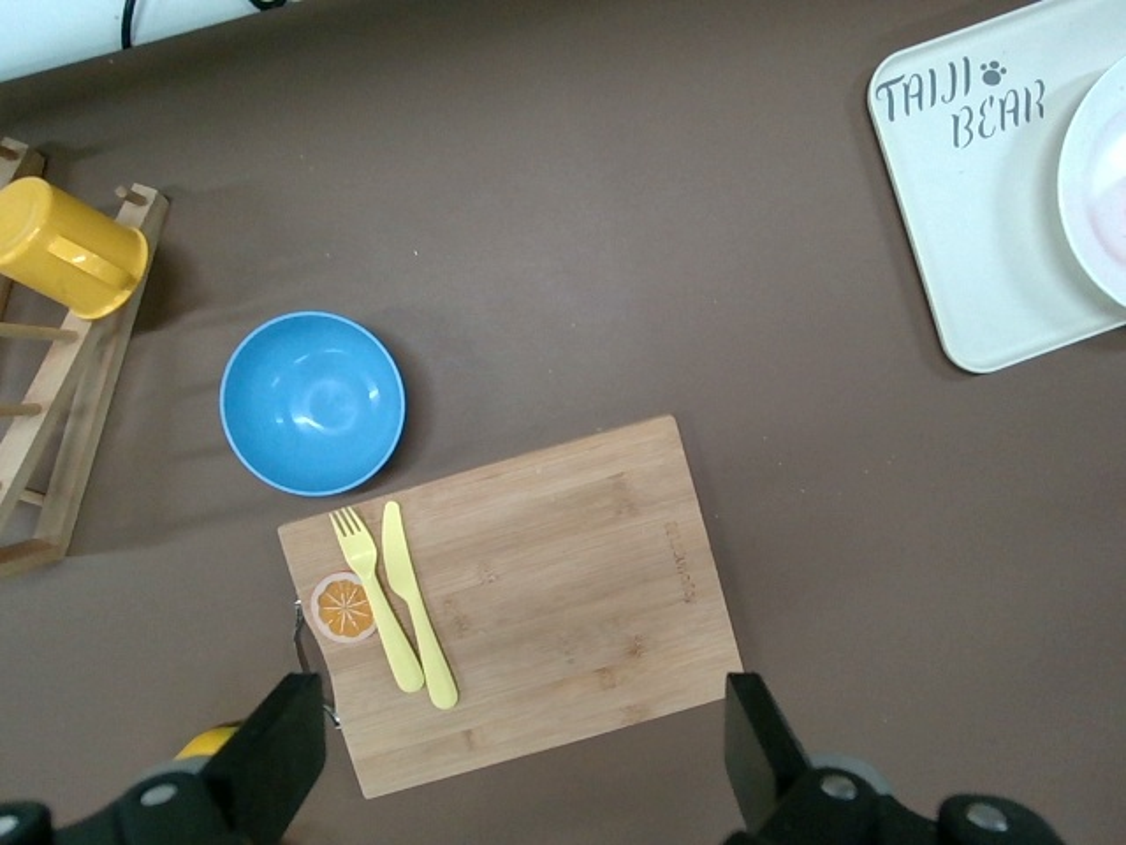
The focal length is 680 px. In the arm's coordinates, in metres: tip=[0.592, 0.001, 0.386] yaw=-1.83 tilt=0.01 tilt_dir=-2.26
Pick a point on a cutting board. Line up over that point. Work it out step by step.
Cutting board: pixel (565, 564)
Where the gripper would land: (552, 464)
Error right in the image ≈ 0.009 m
Error up in the image ≈ -0.079 m
Image right, in the arm's axes = (cos(yaw), sin(yaw)) = (cos(-1.83), sin(-1.83)) = (-0.256, -0.967)
Image up, in the arm's axes = (-sin(yaw), cos(yaw)) = (0.967, -0.256)
Move = error right × image right + error up × image up = 0.009 × (-0.256, -0.967) + (-0.079) × (0.967, -0.256) = (-0.079, 0.012) m
New position = tip + move = (0.592, 0.001) + (-0.079, 0.012) = (0.513, 0.013) m
Length of the move = √((-0.079)² + 0.012²) = 0.080 m
Lined up before the move (within 0.02 m)? 0.080 ≥ 0.02, so no
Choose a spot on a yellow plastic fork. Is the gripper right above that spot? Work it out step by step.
Yellow plastic fork: pixel (354, 536)
Where the gripper would land: (552, 464)
Error right in the image ≈ -0.158 m
Error up in the image ≈ -0.052 m
Image right, in the arm's axes = (cos(yaw), sin(yaw)) = (cos(-1.83), sin(-1.83)) = (-0.256, -0.967)
Image up, in the arm's axes = (-sin(yaw), cos(yaw)) = (0.967, -0.256)
Move = error right × image right + error up × image up = -0.158 × (-0.256, -0.967) + (-0.052) × (0.967, -0.256) = (-0.010, 0.166) m
New position = tip + move = (0.592, 0.001) + (-0.010, 0.166) = (0.582, 0.167) m
Length of the move = √((-0.010)² + 0.166²) = 0.166 m
Lined up (within 0.02 m)? 0.166 ≥ 0.02, so no
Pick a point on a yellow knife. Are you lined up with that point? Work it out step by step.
Yellow knife: pixel (396, 555)
Where the gripper would land: (552, 464)
Error right in the image ≈ -0.126 m
Error up in the image ≈ -0.068 m
Image right, in the arm's axes = (cos(yaw), sin(yaw)) = (cos(-1.83), sin(-1.83)) = (-0.256, -0.967)
Image up, in the arm's axes = (-sin(yaw), cos(yaw)) = (0.967, -0.256)
Move = error right × image right + error up × image up = -0.126 × (-0.256, -0.967) + (-0.068) × (0.967, -0.256) = (-0.034, 0.139) m
New position = tip + move = (0.592, 0.001) + (-0.034, 0.139) = (0.558, 0.140) m
Length of the move = √((-0.034)² + 0.139²) = 0.143 m
Lined up (within 0.02 m)? 0.143 ≥ 0.02, so no
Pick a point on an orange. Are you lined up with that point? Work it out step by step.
Orange: pixel (342, 611)
Where the gripper would land: (552, 464)
Error right in the image ≈ -0.171 m
Error up in the image ≈ -0.113 m
Image right, in the arm's axes = (cos(yaw), sin(yaw)) = (cos(-1.83), sin(-1.83)) = (-0.256, -0.967)
Image up, in the arm's axes = (-sin(yaw), cos(yaw)) = (0.967, -0.256)
Move = error right × image right + error up × image up = -0.171 × (-0.256, -0.967) + (-0.113) × (0.967, -0.256) = (-0.065, 0.194) m
New position = tip + move = (0.592, 0.001) + (-0.065, 0.194) = (0.527, 0.195) m
Length of the move = √((-0.065)² + 0.194²) = 0.205 m
Lined up (within 0.02 m)? 0.205 ≥ 0.02, so no
